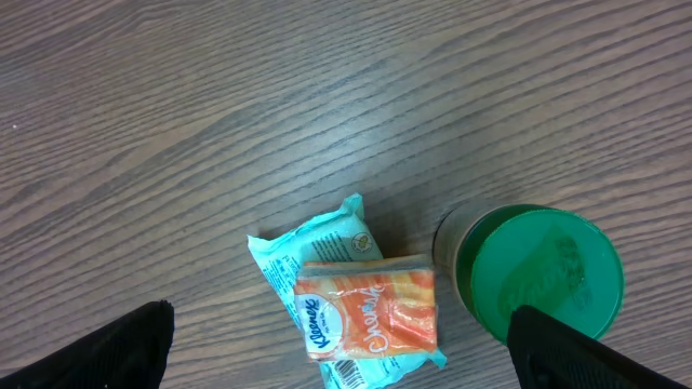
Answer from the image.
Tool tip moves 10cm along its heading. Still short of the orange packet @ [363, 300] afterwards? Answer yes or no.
No
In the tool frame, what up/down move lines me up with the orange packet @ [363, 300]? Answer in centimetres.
5.1cm down
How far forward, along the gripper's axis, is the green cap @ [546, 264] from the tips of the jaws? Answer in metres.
0.052m
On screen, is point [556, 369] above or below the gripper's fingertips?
Below
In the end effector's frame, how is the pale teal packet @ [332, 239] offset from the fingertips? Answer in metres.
0.007m left, 0.040m down, 0.105m forward
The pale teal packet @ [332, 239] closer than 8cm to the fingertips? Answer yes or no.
No
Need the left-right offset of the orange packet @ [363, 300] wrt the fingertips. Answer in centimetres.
1.0cm right
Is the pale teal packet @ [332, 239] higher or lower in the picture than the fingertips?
Higher
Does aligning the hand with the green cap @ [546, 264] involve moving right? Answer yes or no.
Yes
